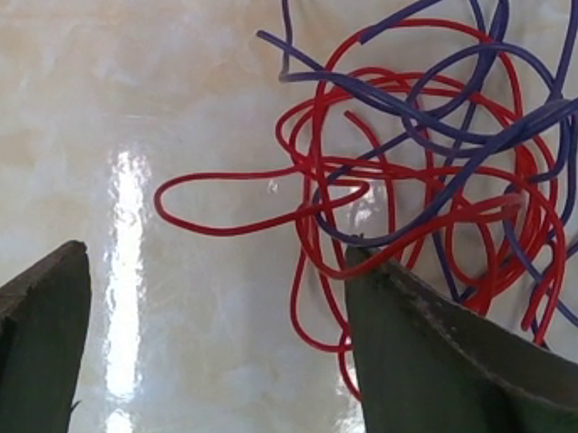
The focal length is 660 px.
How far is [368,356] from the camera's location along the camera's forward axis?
13.0cm

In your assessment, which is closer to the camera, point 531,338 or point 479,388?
point 479,388

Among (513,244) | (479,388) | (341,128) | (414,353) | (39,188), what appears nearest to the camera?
(479,388)

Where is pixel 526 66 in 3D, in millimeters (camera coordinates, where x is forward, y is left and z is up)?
(184, -65, 42)

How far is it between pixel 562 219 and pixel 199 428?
128mm

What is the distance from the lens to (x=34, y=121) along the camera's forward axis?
232 mm

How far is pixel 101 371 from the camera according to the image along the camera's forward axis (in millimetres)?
227

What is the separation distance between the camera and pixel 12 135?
9.26 inches

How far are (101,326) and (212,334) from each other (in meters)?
0.042

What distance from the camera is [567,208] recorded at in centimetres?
18.2

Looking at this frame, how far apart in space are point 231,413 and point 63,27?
0.146 m

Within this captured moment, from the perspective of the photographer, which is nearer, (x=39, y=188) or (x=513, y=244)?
(x=513, y=244)

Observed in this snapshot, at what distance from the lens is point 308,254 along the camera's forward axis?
0.204 meters

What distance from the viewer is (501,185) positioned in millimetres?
186

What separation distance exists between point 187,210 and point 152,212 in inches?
0.52

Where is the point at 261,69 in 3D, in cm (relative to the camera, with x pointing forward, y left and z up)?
(20.7, 0.9, 4.7)

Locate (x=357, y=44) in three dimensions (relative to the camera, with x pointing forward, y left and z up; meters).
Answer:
(0.198, -0.020, 0.052)

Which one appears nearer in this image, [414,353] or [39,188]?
[414,353]

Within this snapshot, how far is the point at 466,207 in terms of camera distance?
0.184 meters

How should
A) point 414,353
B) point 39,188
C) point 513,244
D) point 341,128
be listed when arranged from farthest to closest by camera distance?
1. point 39,188
2. point 341,128
3. point 513,244
4. point 414,353

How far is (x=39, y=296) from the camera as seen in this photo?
0.106 metres

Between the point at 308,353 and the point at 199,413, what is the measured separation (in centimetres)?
4.3

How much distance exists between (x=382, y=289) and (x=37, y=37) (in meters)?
0.174
